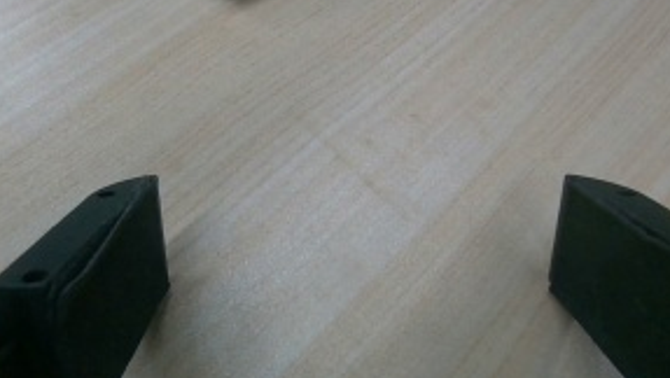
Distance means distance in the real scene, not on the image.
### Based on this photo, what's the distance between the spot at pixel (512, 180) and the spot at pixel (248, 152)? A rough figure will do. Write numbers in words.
Six centimetres.

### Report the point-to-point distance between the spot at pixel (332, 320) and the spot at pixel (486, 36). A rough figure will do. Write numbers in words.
Nine centimetres.

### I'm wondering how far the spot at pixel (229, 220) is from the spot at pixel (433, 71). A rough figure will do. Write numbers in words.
Six centimetres.

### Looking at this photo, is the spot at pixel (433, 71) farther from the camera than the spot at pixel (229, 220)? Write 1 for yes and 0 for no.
1

